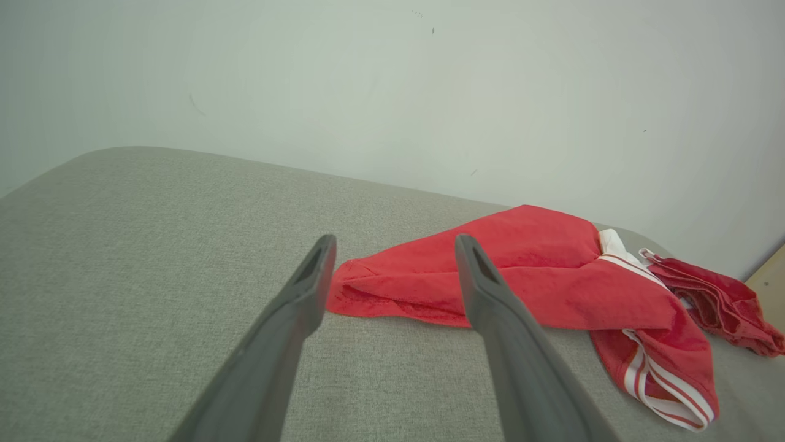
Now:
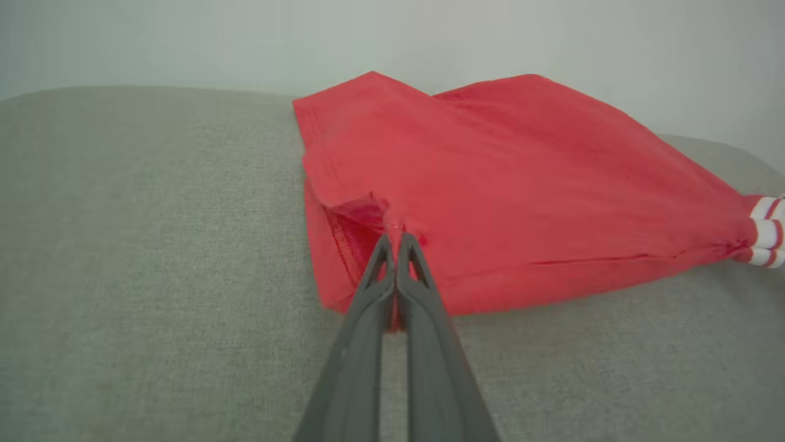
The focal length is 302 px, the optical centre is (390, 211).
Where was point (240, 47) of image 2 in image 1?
[274, 136]
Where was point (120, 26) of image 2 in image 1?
[191, 112]
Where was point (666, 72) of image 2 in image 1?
[575, 178]
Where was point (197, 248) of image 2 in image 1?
[265, 238]
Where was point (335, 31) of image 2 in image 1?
[342, 133]
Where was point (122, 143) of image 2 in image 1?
[209, 182]
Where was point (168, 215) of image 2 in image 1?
[246, 221]
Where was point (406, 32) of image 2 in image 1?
[391, 138]
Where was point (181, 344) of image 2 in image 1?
[259, 279]
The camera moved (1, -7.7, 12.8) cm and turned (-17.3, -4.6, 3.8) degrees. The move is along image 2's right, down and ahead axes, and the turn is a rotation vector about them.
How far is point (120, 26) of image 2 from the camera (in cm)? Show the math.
Same point in image 1: (191, 112)
Lens distortion: too large to triangulate
Depth: about 37.2 cm
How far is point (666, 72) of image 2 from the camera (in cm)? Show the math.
Same point in image 1: (575, 178)
Lens distortion: too large to triangulate
Depth: about 50.8 cm
